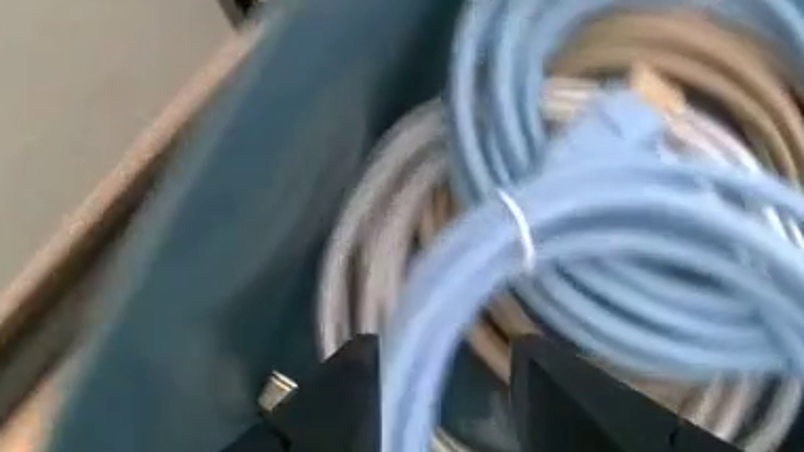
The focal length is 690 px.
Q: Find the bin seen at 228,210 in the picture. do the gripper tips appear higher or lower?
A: In the picture, the gripper tips appear lower than the bin seen at 228,210.
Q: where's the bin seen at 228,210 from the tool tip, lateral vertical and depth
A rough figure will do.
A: Left 4 centimetres, up 1 centimetre, forward 3 centimetres.
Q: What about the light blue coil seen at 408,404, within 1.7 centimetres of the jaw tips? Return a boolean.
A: False
